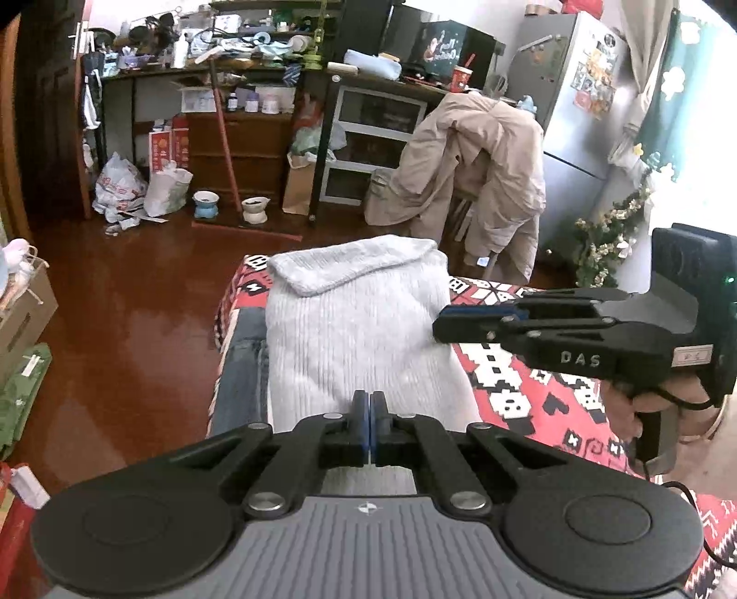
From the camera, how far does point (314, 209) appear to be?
1476 millimetres

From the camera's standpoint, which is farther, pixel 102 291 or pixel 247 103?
pixel 247 103

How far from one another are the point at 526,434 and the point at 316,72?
151.9 centimetres

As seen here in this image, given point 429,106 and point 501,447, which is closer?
point 501,447

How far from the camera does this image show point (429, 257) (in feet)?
0.87

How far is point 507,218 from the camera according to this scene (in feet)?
3.37

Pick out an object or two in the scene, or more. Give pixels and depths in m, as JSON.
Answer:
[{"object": "beige coat", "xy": [479, 184], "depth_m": 1.046}, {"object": "red patterned cloth", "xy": [530, 396], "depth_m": 0.340}, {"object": "fridge", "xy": [585, 115], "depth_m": 1.196}, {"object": "grey knit sweater", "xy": [359, 332], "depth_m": 0.192}]

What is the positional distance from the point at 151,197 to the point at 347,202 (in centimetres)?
105.3

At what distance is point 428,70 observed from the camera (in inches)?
56.34

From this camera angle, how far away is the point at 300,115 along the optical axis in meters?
1.38

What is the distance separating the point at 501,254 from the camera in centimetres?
130.8

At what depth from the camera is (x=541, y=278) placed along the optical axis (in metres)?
1.68

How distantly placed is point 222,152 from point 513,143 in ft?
3.98

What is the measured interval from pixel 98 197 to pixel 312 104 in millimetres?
1164

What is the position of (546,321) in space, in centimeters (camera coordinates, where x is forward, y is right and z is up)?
(17.8, 10.2, 0.0)

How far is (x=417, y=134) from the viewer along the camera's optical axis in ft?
3.06

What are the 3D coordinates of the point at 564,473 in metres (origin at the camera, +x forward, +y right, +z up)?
(0.064, 0.045, -0.035)

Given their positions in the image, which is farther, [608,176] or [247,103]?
[608,176]
